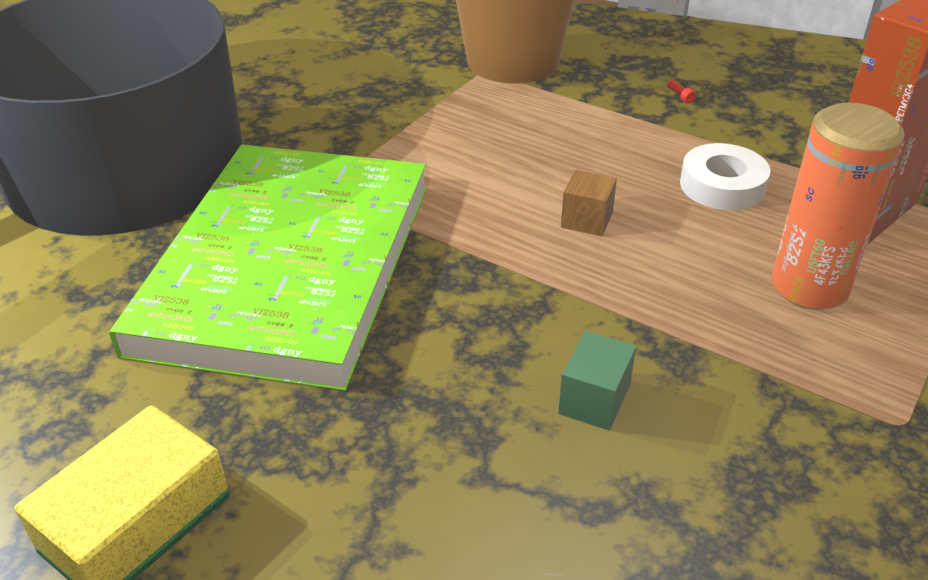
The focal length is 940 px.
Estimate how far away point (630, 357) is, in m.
0.563
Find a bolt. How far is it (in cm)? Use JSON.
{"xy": [682, 91], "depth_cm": 85.6}
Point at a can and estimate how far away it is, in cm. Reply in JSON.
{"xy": [835, 204], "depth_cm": 58.5}
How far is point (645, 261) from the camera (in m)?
0.685
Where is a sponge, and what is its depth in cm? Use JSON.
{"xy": [125, 499], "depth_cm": 47.9}
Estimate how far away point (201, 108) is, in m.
0.701
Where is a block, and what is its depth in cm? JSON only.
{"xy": [597, 380], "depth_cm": 54.9}
